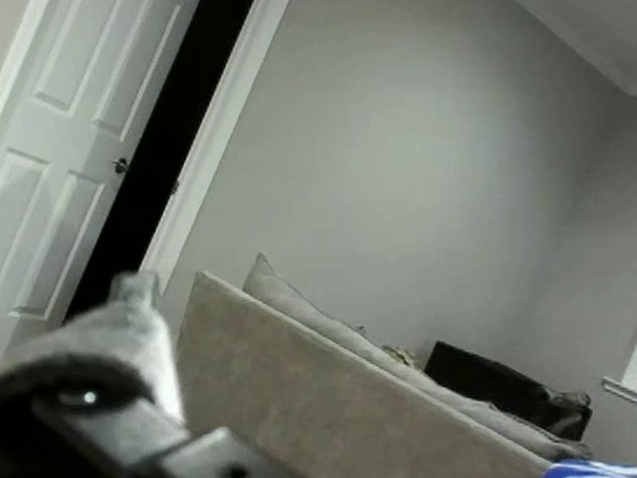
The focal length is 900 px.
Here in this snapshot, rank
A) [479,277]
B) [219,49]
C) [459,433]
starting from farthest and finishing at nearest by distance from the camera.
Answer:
[479,277] > [219,49] > [459,433]

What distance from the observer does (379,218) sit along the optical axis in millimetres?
4071

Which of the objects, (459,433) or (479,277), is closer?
(459,433)

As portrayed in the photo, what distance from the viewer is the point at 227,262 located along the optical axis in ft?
11.80

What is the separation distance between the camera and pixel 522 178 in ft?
15.23

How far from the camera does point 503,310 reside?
4.82m

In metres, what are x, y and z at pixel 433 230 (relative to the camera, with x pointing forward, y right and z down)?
(4.316, 0.538, -0.043)

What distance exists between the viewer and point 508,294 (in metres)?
4.82

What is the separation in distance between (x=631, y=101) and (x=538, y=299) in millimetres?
1180

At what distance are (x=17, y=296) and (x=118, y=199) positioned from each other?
2.009 feet

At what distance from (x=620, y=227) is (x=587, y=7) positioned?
1.27 m

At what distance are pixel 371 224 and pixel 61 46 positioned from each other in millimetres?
1616

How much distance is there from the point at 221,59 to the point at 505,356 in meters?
2.39

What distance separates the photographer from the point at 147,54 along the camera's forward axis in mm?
3413

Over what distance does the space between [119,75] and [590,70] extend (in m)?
2.62

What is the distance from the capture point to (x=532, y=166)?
467.4cm

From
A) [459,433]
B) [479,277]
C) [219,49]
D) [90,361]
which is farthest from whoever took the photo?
[479,277]

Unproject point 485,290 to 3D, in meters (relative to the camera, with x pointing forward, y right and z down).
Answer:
(4.674, 0.840, 0.260)

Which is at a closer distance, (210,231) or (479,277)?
(210,231)

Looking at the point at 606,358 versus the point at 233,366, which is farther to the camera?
the point at 606,358

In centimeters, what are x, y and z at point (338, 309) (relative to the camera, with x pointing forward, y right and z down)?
(404.6, 8.2, 31.1)

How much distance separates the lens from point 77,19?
3059mm

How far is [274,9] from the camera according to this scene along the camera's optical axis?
3400mm
